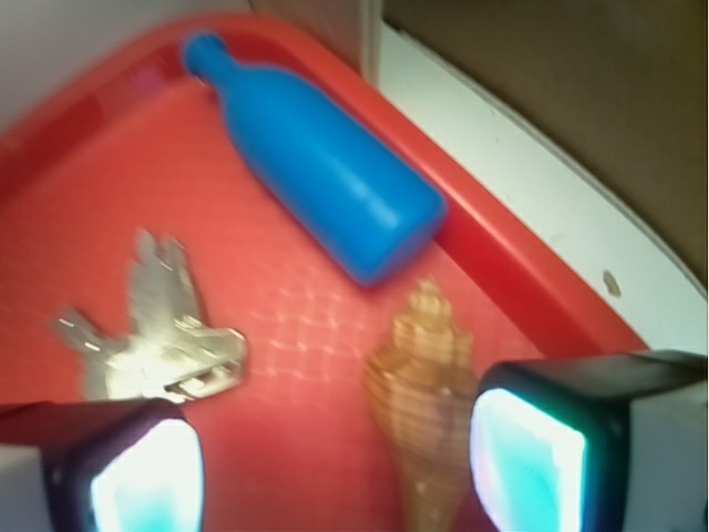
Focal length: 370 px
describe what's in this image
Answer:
A blue bottle-shaped object, a bunch of silver keys and a brown spiral seashell lie in a red tray, with two glowing gripper fingertips at the bottom edge.
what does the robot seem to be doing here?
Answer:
reaching into a tray, probably to pick up an item
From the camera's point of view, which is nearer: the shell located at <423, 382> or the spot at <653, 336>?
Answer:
shell located at <423, 382>
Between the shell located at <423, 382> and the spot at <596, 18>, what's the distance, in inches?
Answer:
4.3
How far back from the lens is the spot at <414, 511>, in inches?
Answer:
3.4
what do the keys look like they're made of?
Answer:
silvery metal
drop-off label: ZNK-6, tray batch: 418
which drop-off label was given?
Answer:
ZNK-6
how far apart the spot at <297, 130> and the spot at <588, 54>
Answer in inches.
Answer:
3.5
